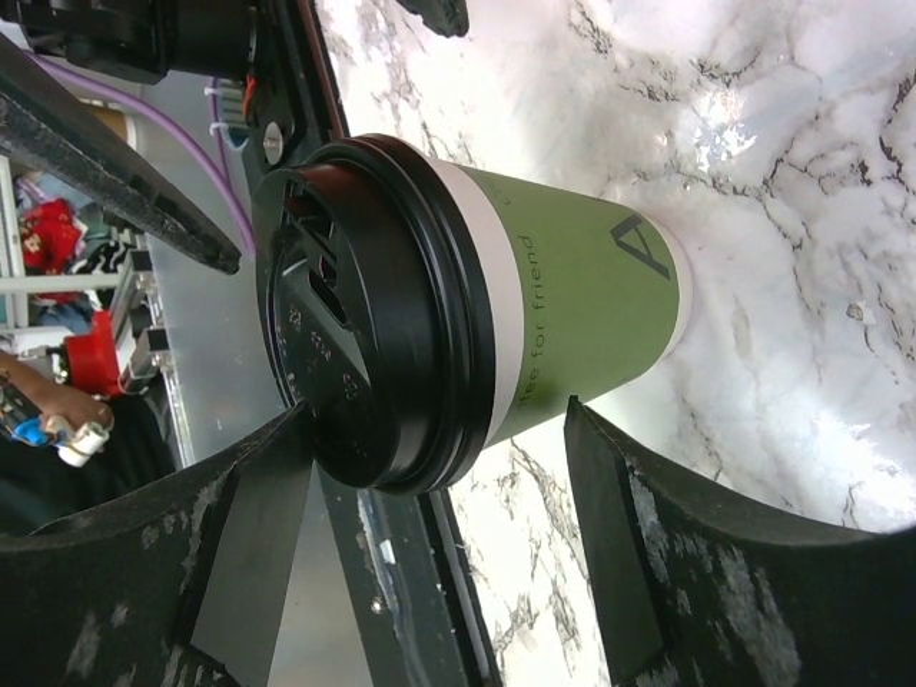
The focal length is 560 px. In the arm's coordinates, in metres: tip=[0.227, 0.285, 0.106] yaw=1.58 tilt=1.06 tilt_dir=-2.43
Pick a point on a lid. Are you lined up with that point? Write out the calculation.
Lid: pixel (358, 315)
Where the gripper would land if lowered vertically: (439, 420)
Error right in the picture ≈ 0.017 m (measured parallel to the ground, though from here the point appears left of the landing spot)
Error up in the picture ≈ 0.031 m
Picture right, in the arm's axes = (cos(yaw), sin(yaw)) = (cos(1.58), sin(1.58)) = (-0.009, 1.000)
Picture up, in the arm's axes = (-sin(yaw), cos(yaw)) = (-1.000, -0.009)
Move = error right · picture right + error up · picture up = 0.017 · (-0.009, 1.000) + 0.031 · (-1.000, -0.009) = (-0.031, 0.017) m
Goal = tip + move = (0.227, 0.285) + (-0.031, 0.017) = (0.196, 0.302) m
Length of the move = √((-0.031)² + 0.017²) = 0.035 m
Lined up (within 0.02 m)? 0.035 ≥ 0.02, so no
